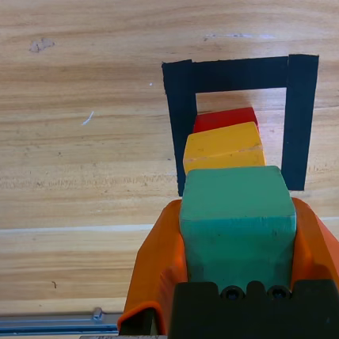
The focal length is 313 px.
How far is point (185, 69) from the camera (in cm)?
20.6
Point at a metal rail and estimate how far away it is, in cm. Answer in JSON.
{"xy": [33, 319], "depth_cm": 33.0}
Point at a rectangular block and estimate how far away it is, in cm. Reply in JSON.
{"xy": [238, 225], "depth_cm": 11.1}
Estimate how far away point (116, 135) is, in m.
0.230
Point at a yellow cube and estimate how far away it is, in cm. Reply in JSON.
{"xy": [223, 148], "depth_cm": 15.6}
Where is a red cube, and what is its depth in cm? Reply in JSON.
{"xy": [225, 119], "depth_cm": 20.5}
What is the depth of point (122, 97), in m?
0.216
